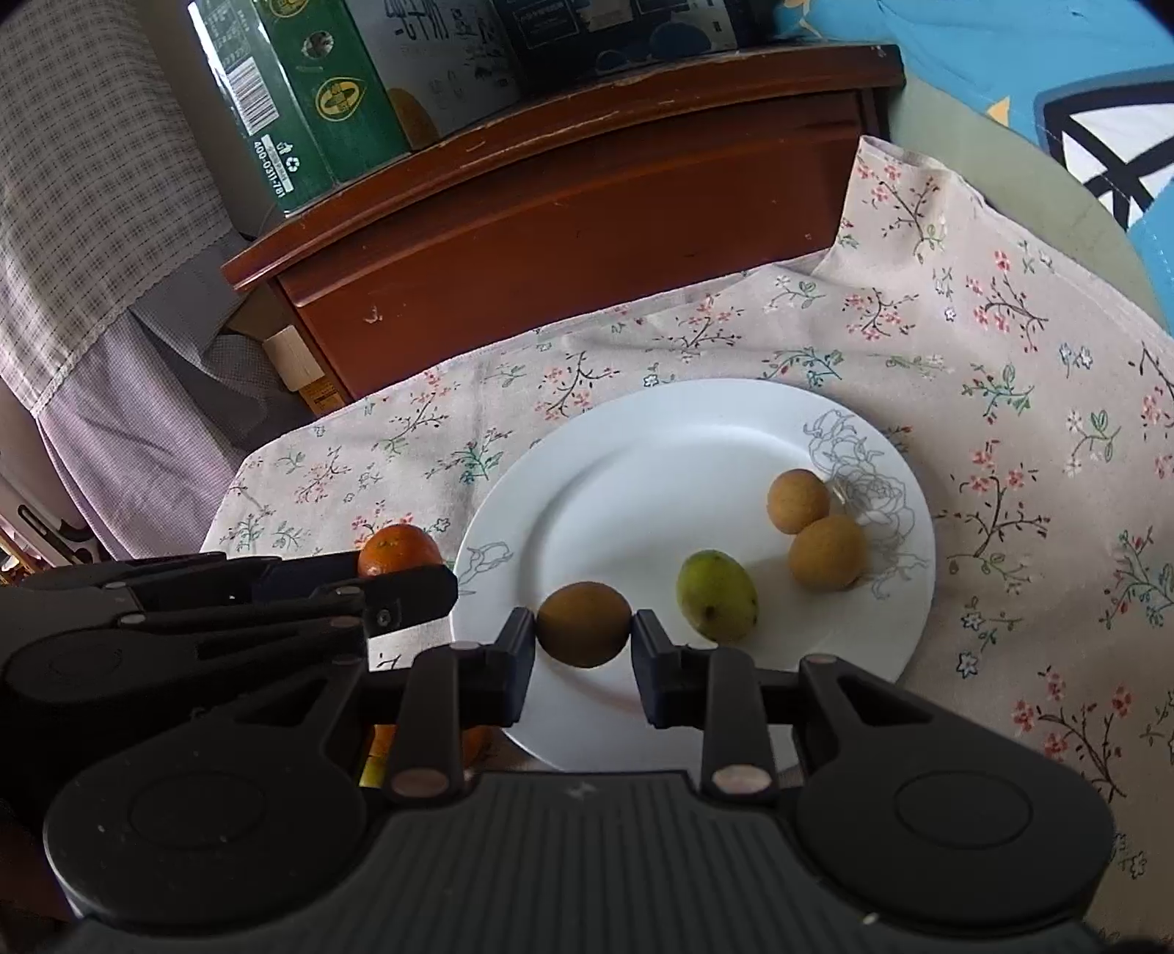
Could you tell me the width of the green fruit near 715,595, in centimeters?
around 2.7cm

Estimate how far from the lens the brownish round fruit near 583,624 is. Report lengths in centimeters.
around 13.5cm

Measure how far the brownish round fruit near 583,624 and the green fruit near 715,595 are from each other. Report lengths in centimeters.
around 6.5cm

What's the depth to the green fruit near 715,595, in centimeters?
around 18.1cm

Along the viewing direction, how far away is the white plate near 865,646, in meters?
around 0.165m

